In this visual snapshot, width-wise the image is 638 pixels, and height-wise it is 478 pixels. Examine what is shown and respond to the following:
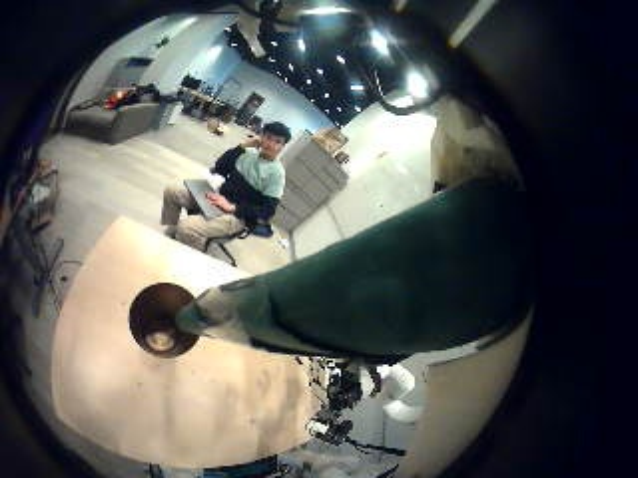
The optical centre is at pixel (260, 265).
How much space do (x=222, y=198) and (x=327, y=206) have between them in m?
1.736

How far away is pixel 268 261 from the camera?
6.294 feet

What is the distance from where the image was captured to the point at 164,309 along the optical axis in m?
0.263

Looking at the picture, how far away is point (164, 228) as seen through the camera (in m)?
1.204

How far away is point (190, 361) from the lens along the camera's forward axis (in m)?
0.363

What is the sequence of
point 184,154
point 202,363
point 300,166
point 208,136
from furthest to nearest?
point 208,136
point 184,154
point 300,166
point 202,363

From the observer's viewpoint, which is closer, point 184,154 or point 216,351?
point 216,351

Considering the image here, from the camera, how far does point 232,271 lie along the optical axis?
624 mm

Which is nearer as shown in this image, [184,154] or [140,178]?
[140,178]

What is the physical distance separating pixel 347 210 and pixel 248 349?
6.374ft

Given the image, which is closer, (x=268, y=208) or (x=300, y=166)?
(x=268, y=208)

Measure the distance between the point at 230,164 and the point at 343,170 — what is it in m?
1.599

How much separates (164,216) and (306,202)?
6.380ft

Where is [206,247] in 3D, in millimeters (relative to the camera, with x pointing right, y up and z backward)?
(-550, 169, -1385)

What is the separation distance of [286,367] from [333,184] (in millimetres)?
2248

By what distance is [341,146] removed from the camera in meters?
1.487

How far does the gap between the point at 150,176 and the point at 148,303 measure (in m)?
1.938

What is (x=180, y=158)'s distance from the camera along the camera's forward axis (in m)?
1.793

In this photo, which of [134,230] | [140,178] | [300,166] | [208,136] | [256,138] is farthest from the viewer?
[208,136]

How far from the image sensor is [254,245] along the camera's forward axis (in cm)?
189.6

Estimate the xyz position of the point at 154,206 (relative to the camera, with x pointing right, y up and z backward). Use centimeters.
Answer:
(-108.4, 59.3, -121.9)

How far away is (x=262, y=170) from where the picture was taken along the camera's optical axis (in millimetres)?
948

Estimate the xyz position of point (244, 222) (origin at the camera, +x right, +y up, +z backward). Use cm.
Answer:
(-14.1, 32.3, -107.8)
